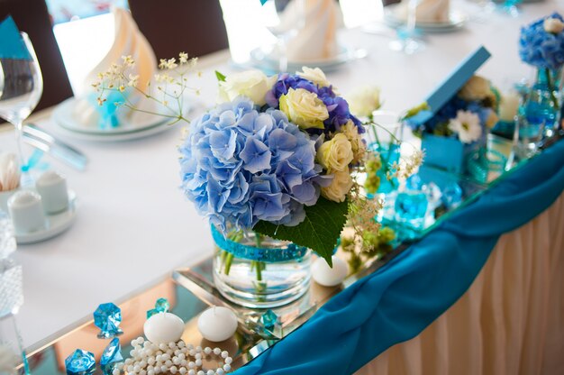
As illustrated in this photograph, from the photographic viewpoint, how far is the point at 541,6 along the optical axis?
2439 mm

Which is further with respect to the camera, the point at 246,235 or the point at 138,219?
the point at 138,219

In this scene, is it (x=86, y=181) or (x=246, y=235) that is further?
(x=86, y=181)

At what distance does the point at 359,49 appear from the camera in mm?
1868

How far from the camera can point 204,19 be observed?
82.0 inches

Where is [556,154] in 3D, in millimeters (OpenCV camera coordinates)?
(576, -69, 1229)

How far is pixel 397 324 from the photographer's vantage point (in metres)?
0.89

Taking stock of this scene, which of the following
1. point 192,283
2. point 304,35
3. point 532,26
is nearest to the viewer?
point 192,283

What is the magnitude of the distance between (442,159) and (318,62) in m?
0.61

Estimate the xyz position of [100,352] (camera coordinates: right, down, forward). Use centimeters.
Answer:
(-24, 21, 76)

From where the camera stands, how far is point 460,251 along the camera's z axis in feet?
3.34

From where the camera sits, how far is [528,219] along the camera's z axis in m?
1.13

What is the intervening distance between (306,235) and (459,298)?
43 centimetres

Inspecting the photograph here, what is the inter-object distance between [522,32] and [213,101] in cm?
74

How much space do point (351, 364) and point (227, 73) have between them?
1059 mm

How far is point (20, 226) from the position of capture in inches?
37.4

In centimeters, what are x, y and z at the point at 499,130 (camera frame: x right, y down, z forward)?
(50, -13, 133)

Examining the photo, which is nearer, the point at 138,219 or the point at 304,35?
the point at 138,219

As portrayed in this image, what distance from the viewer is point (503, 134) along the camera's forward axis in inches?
52.2

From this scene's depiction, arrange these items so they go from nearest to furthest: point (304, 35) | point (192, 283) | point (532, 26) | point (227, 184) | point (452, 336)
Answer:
point (227, 184)
point (192, 283)
point (452, 336)
point (532, 26)
point (304, 35)

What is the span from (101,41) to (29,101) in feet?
12.7

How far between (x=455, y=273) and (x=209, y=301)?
0.42 metres

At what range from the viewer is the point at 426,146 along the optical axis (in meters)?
1.17
